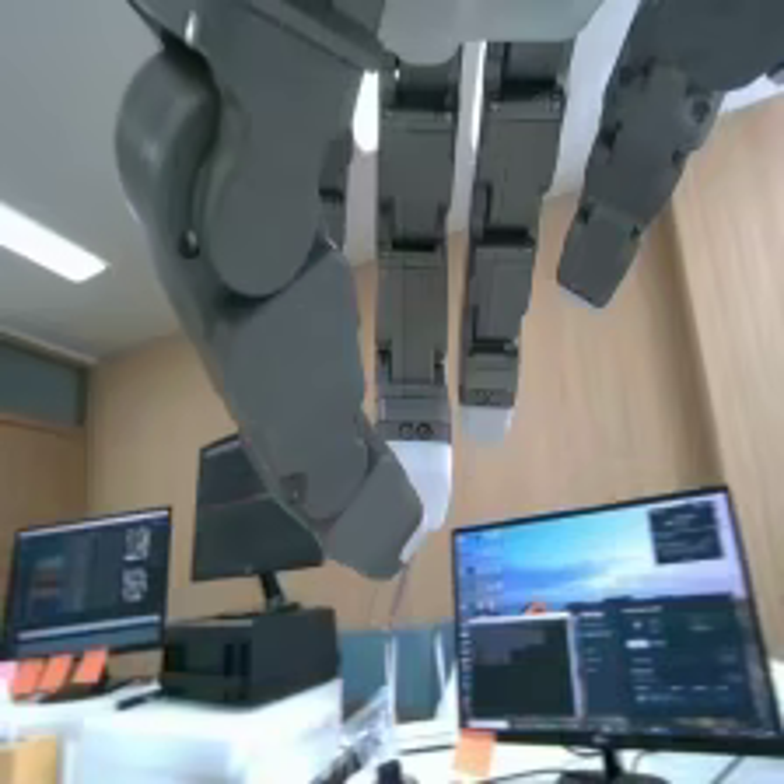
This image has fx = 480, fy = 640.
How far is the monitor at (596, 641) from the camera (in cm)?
84.4
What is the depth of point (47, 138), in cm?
256.3
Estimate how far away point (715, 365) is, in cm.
216.5
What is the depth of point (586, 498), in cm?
253.6
